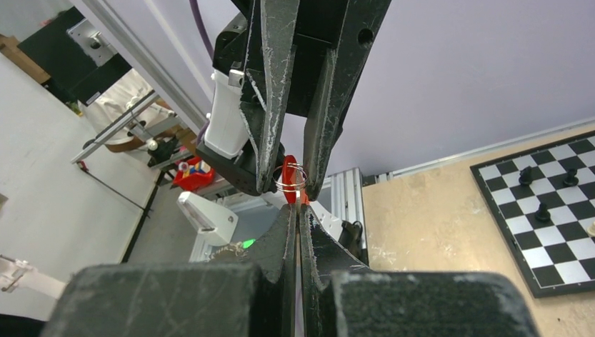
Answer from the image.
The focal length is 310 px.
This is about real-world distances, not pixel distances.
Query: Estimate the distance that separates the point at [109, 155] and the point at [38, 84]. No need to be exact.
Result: About 73 cm
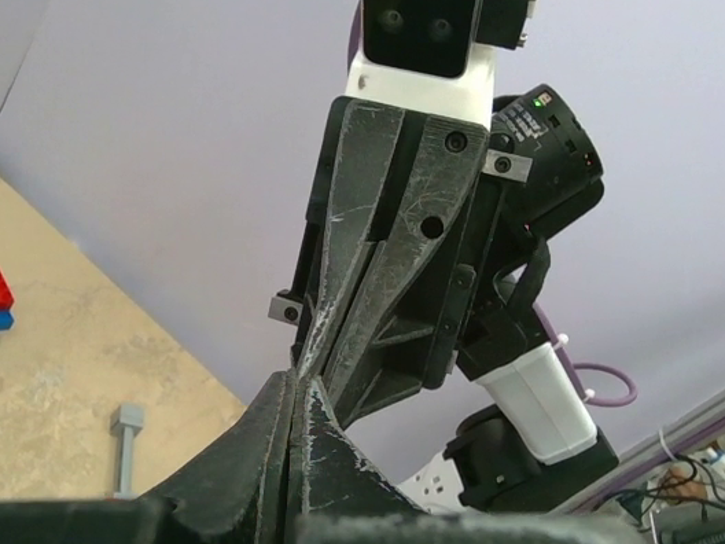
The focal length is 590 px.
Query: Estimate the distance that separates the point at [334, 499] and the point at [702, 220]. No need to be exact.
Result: About 76 cm
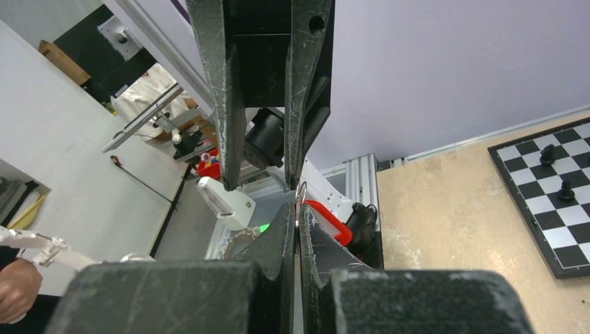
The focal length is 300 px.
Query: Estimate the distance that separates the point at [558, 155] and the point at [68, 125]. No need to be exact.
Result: About 286 cm
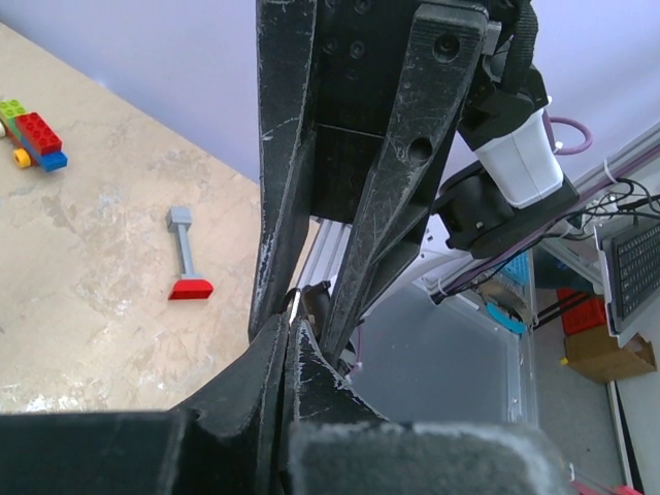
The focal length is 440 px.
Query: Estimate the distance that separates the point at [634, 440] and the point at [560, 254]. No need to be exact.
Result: About 168 cm
